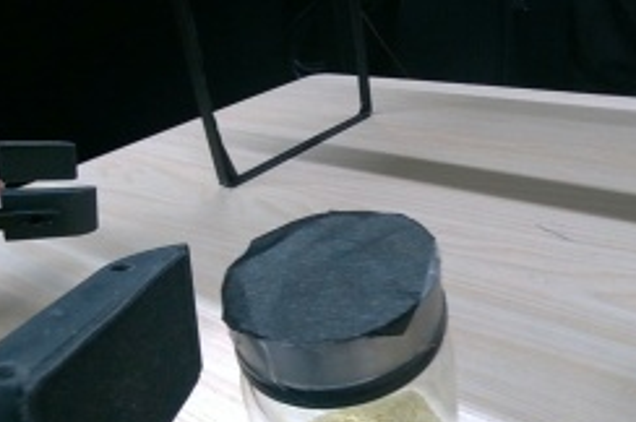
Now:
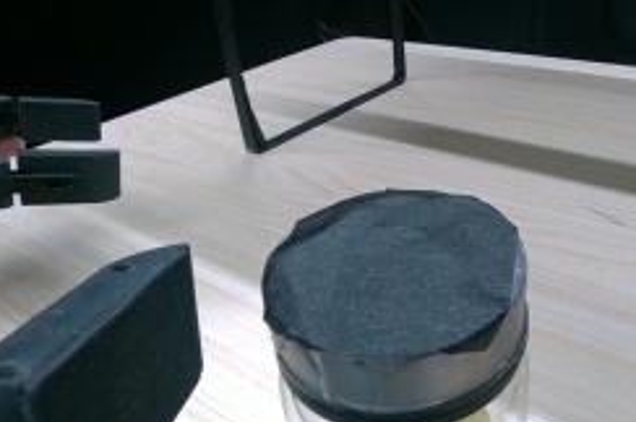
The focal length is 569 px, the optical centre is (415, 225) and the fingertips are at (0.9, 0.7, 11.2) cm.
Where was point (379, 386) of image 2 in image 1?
[315, 367]
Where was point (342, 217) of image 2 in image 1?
[290, 235]
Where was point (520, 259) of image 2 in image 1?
[434, 262]
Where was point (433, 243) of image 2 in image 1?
[364, 252]
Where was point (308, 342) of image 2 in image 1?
[257, 333]
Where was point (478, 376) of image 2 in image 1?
[399, 357]
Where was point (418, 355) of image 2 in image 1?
[344, 339]
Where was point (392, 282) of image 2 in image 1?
[328, 284]
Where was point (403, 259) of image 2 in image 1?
[338, 266]
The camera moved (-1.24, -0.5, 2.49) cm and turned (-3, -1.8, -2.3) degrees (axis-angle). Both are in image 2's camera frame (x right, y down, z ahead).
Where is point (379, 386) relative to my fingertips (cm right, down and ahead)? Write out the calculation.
In image 1: (315, 367)
Lens distortion: small
With the camera's turn undone = (315, 367) rotated by (3, 1.8, 2.3) degrees = (329, 331)
Shift in y = 331 - 386 = -55 px
Pixels from centre = 331 - 225 = 106 px
Depth = (focal length * move down - pixels from centre * move ahead) / shift = (569 * (-0.5) - 106 * 2.49) / (-55) = (-284.5 - 263.94) / (-55) = -548.44 / (-55) = 10.0 cm
Right of the camera = (x - centre x) * depth / focal length = (379 - 415) * 10.0 / 569 = -0.6 cm
Down from the camera = (y - centre y) * depth / focal length = (386 - 225) * 10.0 / 569 = 2.8 cm
Offset = (right, down, depth) - fingertips = (-0.6, 2.8, 10.0) - (0.9, 0.7, 11.2) = (-1.5, 2.1, -1.2) cm
Is that point where the fingertips would close? maybe
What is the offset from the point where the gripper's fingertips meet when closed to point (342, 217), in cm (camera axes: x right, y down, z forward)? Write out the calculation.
In image 1: (290, 235)
Lens distortion: small
With the camera's turn undone = (290, 235) rotated by (3, 1.8, 2.3) degrees = (309, 201)
Shift in x = 309 - 342 = -33 px
Pixels from centre = 309 - 415 = -106 px
Depth = (focal length * move right - pixels from centre * move ahead) / shift = (569 * (-1.24) - (-106) * 2.49) / (-33) = (-705.56 - (-263.94)) / (-33) = -441.62 / (-33) = 13.4 cm
Right of the camera = (x - centre x) * depth / focal length = (342 - 415) * 13.4 / 569 = -1.7 cm
Down from the camera = (y - centre y) * depth / focal length = (217 - 225) * 13.4 / 569 = -0.2 cm
Offset = (right, down, depth) - fingertips = (-1.7, -0.2, 13.4) - (0.9, 0.7, 11.2) = (-2.6, -0.9, 2.2) cm
Is that point where the fingertips would close? no
